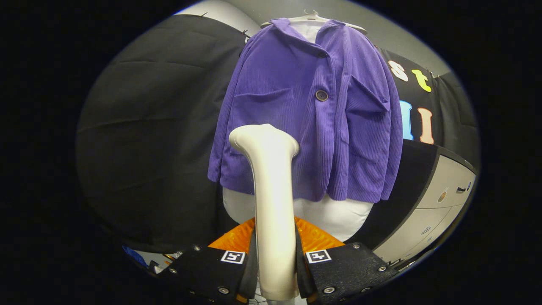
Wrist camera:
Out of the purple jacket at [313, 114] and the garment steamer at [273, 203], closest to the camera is the garment steamer.
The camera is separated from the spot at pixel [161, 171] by 55 cm.
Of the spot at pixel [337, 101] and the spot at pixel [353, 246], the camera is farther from the spot at pixel [337, 101].
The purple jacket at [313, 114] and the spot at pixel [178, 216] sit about 93 cm from each other.
